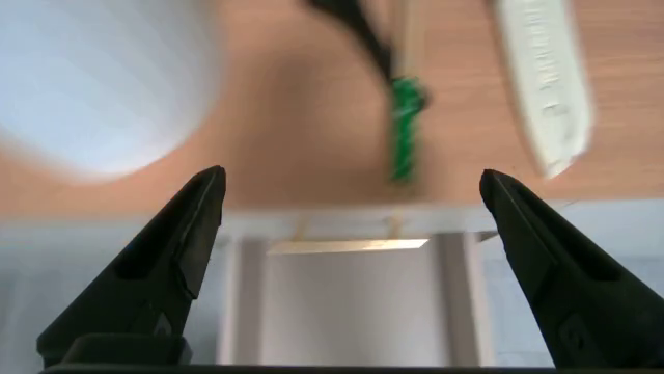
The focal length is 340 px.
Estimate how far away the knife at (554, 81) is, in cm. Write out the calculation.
Actual span ≈ 5.4 cm
Opposite edges: (513, 91), (585, 74)
Apparent span = √((585 − 513)² + (91 − 74)²) = 74 px
Depth = focal length × actual span ÷ apparent span = 340 × 5.4 ÷ 74 = 24.8 cm
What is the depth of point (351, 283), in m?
0.609
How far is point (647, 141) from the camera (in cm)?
21.6
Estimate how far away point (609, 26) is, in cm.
24.8
